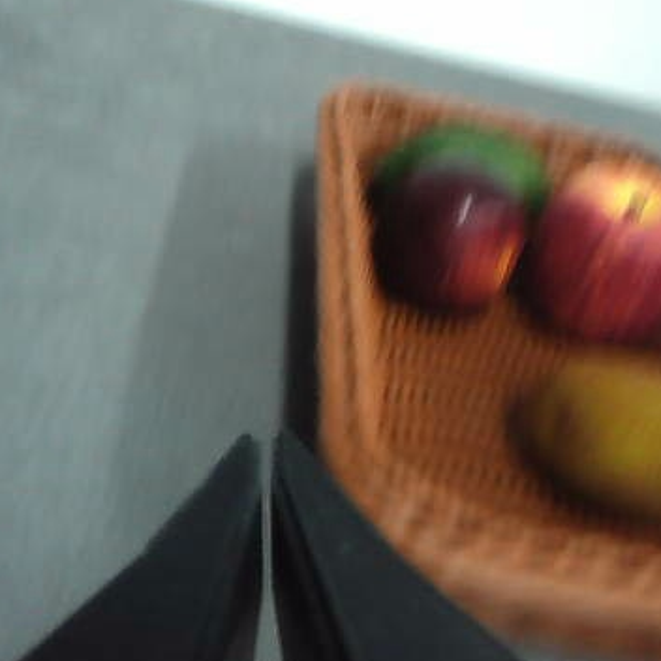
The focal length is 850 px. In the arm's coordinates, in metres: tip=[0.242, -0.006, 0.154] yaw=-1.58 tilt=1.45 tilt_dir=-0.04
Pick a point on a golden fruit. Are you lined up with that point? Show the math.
Golden fruit: pixel (633, 440)
Going straight down, the gripper lands: below the picture
Gap right in the picture ≈ 0.131 m
Gap up in the picture ≈ 0.115 m
Picture right, in the arm's axes = (cos(yaw), sin(yaw)) = (cos(-1.58), sin(-1.58)) = (-0.009, -1.000)
Picture up, in the arm's axes = (-sin(yaw), cos(yaw)) = (1.000, -0.009)
Move = gap right * picture right + gap up * picture up = 0.131 * (-0.009, -1.000) + 0.115 * (1.000, -0.009) = (0.114, -0.132) m
Target = tip + move = (0.242, -0.006) + (0.114, -0.132) = (0.356, -0.138) m
Length of the move = sqrt(0.114^2 + (-0.132)^2) = 0.174 m
Lined up (within 0.02 m)? 0.174 >= 0.02, so no
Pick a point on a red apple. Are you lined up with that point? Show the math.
Red apple: pixel (620, 252)
Going straight down, the gripper lands: below the picture
Gap right in the picture ≈ 0.158 m
Gap up in the picture ≈ 0.217 m
Picture right, in the arm's axes = (cos(yaw), sin(yaw)) = (cos(-1.58), sin(-1.58)) = (-0.009, -1.000)
Picture up, in the arm's axes = (-sin(yaw), cos(yaw)) = (1.000, -0.009)
Move = gap right * picture right + gap up * picture up = 0.158 * (-0.009, -1.000) + 0.217 * (1.000, -0.009) = (0.216, -0.160) m
Target = tip + move = (0.242, -0.006) + (0.216, -0.160) = (0.458, -0.166) m
Length of the move = sqrt(0.216^2 + (-0.160)^2) = 0.269 m
Lined up (within 0.02 m)? 0.269 >= 0.02, so no
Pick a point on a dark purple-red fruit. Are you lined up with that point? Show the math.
Dark purple-red fruit: pixel (451, 241)
Going straight down, the gripper lands: below the picture
Gap right in the picture ≈ 0.090 m
Gap up in the picture ≈ 0.222 m
Picture right, in the arm's axes = (cos(yaw), sin(yaw)) = (cos(-1.58), sin(-1.58)) = (-0.009, -1.000)
Picture up, in the arm's axes = (-sin(yaw), cos(yaw)) = (1.000, -0.009)
Move = gap right * picture right + gap up * picture up = 0.090 * (-0.009, -1.000) + 0.222 * (1.000, -0.009) = (0.221, -0.092) m
Target = tip + move = (0.242, -0.006) + (0.221, -0.092) = (0.463, -0.098) m
Length of the move = sqrt(0.221^2 + (-0.092)^2) = 0.239 m
Lined up (within 0.02 m)? 0.239 >= 0.02, so no
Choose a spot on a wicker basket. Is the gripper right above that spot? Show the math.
Wicker basket: pixel (404, 500)
Going straight down, the gripper lands: below the picture
Gap right in the picture ≈ 0.049 m
Gap up in the picture ≈ 0.068 m
Picture right, in the arm's axes = (cos(yaw), sin(yaw)) = (cos(-1.58), sin(-1.58)) = (-0.009, -1.000)
Picture up, in the arm's axes = (-sin(yaw), cos(yaw)) = (1.000, -0.009)
Move = gap right * picture right + gap up * picture up = 0.049 * (-0.009, -1.000) + 0.068 * (1.000, -0.009) = (0.068, -0.050) m
Target = tip + move = (0.242, -0.006) + (0.068, -0.050) = (0.310, -0.056) m
Length of the move = sqrt(0.068^2 + (-0.050)^2) = 0.084 m
Lined up (within 0.02 m)? 0.084 >= 0.02, so no
